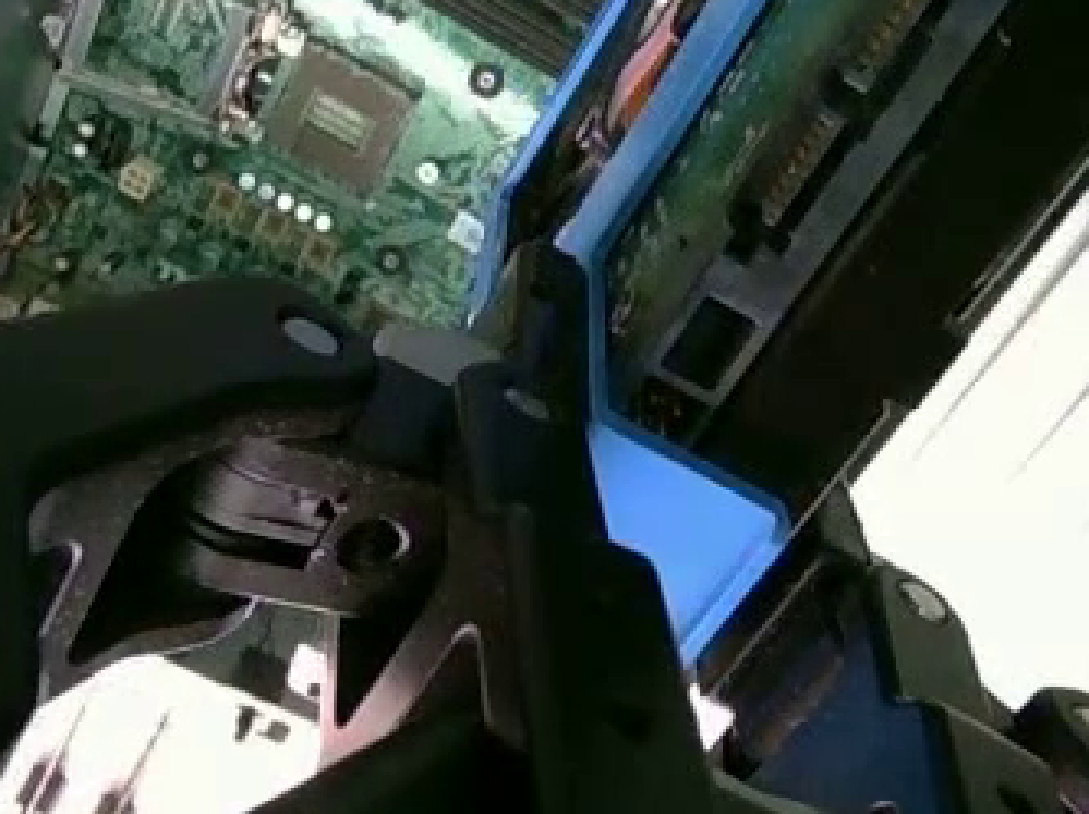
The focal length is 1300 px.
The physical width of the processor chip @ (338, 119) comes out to 1.6 inches.
